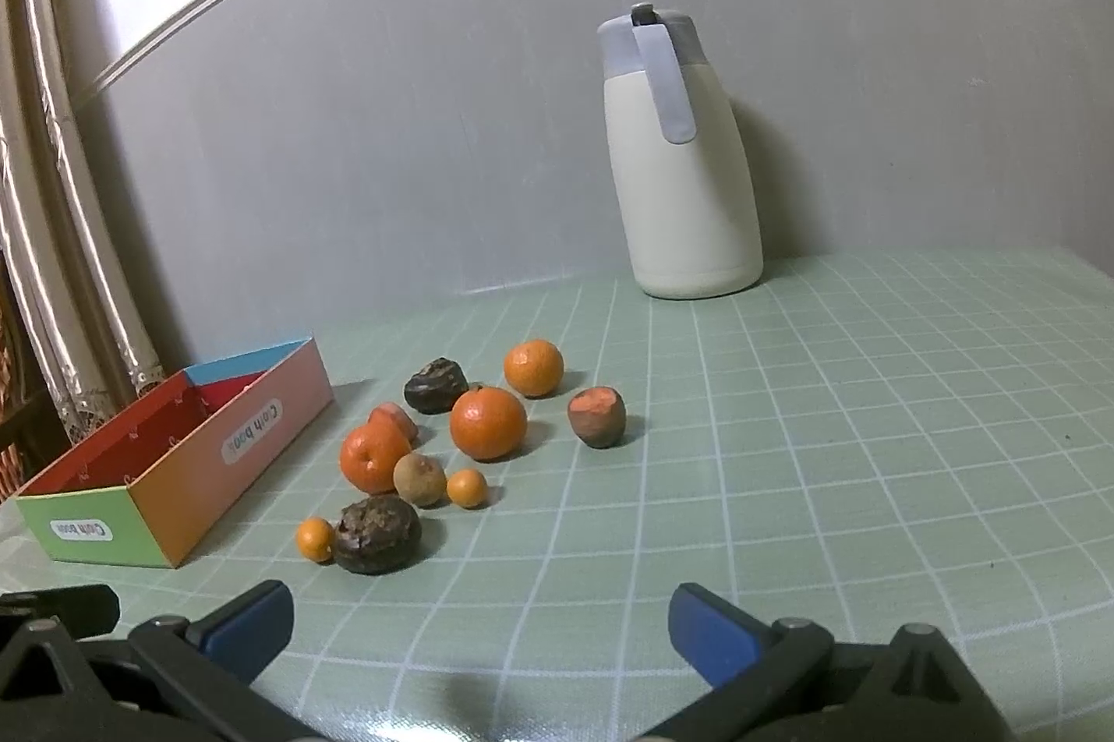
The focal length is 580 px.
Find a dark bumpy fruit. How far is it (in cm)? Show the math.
Pixel: (378, 531)
Edge pixels: (335, 534), (421, 534)
Apparent size = 421 - 335 = 86 px
Actual size ≈ 3.8 cm
Distance from the camera = focal length * actual size / apparent size = 580 * 3.8 / 86 = 25.6 cm
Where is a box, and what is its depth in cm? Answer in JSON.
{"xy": [139, 492], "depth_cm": 28.0}
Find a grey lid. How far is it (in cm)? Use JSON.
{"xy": [620, 55], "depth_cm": 39.7}
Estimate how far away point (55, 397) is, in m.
0.766
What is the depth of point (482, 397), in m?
0.308
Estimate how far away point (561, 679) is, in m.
0.171
